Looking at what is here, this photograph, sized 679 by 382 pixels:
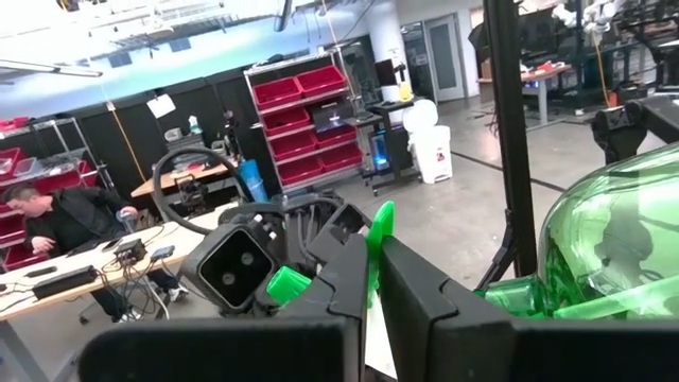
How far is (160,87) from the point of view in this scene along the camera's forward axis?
4578 mm

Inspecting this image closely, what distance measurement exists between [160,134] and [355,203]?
2776mm

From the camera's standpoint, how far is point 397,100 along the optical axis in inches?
159.73

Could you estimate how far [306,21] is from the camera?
16.342 ft

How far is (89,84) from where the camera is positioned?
14.227 ft

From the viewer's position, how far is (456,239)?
9.333 feet

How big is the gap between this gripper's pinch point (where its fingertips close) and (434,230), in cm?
309.1

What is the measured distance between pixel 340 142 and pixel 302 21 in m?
1.922

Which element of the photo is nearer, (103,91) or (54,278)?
(54,278)

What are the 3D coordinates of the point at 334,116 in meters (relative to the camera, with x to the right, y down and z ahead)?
(-0.101, -1.021, 4.507)

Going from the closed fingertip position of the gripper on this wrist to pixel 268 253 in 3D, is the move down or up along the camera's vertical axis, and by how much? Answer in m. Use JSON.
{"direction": "down", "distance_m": 0.026}

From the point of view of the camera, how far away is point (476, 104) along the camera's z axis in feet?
19.784

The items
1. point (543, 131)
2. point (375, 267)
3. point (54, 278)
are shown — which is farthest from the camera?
point (543, 131)

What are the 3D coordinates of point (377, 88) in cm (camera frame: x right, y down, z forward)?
(47.2, -143.3, 466.3)

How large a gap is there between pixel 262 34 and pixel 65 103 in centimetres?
267.8

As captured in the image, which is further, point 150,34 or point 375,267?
point 150,34

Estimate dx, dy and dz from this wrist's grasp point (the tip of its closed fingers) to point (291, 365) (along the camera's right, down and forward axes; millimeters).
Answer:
(-15, -1, -74)

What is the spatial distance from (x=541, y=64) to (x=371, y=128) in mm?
3054

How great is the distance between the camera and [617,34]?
4.685 meters

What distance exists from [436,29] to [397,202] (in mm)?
3445

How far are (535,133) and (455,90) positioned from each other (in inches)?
60.63

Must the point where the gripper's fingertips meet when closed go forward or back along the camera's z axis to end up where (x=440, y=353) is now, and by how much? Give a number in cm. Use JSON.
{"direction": "back", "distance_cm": 5.5}

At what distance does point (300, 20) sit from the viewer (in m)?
4.966

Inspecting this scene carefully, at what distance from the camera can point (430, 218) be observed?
331.6cm

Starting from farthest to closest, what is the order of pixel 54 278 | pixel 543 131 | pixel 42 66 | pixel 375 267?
pixel 543 131 > pixel 42 66 > pixel 54 278 > pixel 375 267

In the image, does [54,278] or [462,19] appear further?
[462,19]

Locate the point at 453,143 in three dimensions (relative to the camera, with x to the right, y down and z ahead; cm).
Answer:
(172.0, -77.8, 530.4)
